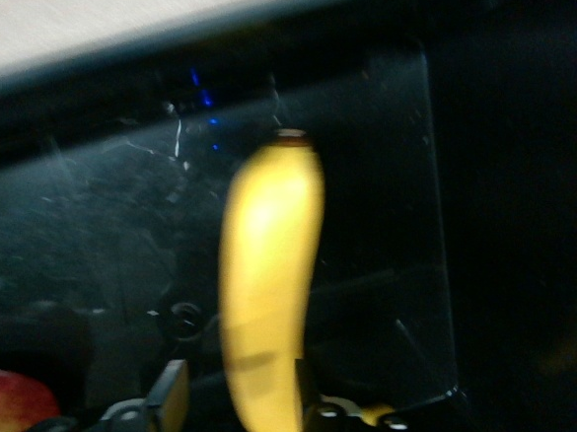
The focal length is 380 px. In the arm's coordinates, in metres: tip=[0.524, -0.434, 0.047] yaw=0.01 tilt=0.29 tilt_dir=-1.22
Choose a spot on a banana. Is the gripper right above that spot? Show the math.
Banana: at (270, 291)
Where the gripper would land: (238, 355)
Error right in the picture ≈ 0.015 m
Error up in the picture ≈ 0.034 m
Picture right, in the arm's axes = (cos(yaw), sin(yaw)) = (cos(0.01), sin(0.01)) = (1.000, 0.010)
Picture up, in the arm's axes = (-sin(yaw), cos(yaw)) = (-0.010, 1.000)
Move = error right × picture right + error up × picture up = 0.015 × (1.000, 0.010) + 0.034 × (-0.010, 1.000) = (0.015, 0.034) m
Target = tip + move = (0.524, -0.434) + (0.015, 0.034) = (0.539, -0.400) m
Length of the move = √(0.015² + 0.034²) = 0.037 m
Lined up (within 0.02 m)? 0.037 ≥ 0.02, so no
